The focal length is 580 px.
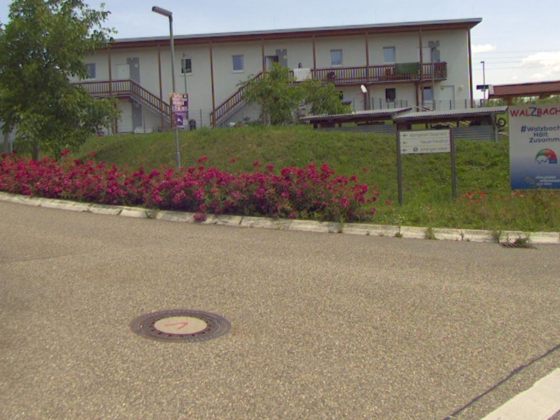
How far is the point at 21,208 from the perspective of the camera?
12.9m

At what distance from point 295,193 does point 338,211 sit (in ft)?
3.18

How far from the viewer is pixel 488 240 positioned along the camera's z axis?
1012 cm

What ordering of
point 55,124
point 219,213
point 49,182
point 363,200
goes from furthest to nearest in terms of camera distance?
point 55,124
point 49,182
point 363,200
point 219,213

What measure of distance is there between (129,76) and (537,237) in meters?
35.2

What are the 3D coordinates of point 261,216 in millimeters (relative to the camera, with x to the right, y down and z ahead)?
(-374, 127, 11435)

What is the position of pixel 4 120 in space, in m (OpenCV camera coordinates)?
(-10.21, -3.14, 20.23)

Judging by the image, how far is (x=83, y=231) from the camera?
9.67m

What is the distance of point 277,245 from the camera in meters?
9.01

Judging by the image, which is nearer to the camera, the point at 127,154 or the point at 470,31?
the point at 127,154

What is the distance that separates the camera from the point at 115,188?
12938 millimetres

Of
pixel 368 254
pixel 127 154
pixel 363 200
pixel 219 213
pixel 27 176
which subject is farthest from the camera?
pixel 127 154

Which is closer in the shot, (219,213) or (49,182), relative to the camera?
(219,213)

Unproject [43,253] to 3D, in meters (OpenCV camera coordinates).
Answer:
(-3.24, 0.58, 7.70)

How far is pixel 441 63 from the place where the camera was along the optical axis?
41226mm

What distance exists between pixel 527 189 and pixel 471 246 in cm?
399

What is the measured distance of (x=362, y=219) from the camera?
441 inches

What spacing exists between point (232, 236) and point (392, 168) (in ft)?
20.8

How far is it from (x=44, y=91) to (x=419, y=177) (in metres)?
11.8

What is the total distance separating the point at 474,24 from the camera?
42.3 metres

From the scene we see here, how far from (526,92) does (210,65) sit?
30.9 metres

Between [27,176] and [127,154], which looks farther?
[127,154]

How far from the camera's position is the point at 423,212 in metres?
11.1
